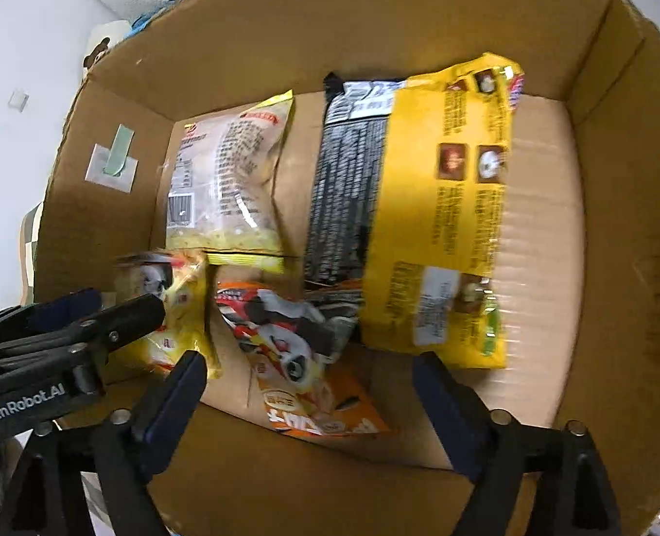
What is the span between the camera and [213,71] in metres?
0.169

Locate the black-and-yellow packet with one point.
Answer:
(433, 206)

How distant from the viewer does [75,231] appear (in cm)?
16.4

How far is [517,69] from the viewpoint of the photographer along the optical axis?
4.63 inches

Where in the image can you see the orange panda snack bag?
(306, 357)

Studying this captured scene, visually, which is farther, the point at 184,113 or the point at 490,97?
the point at 184,113

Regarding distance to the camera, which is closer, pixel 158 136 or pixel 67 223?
pixel 67 223

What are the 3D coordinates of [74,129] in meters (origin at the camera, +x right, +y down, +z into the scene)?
(-0.188, -0.106, 0.146)

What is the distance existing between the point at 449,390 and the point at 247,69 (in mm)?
216

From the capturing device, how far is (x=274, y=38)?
0.139 metres

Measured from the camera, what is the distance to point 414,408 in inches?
6.54

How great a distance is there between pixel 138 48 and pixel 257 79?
0.092 metres

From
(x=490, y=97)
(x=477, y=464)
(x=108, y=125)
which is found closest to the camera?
(x=477, y=464)

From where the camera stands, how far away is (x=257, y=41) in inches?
5.54

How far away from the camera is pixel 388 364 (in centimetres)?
17.1

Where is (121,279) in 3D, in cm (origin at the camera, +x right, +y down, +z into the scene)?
(-16.8, 0.9, 20.1)

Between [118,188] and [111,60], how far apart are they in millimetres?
108

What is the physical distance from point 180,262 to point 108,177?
103 millimetres

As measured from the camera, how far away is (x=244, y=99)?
0.206 m
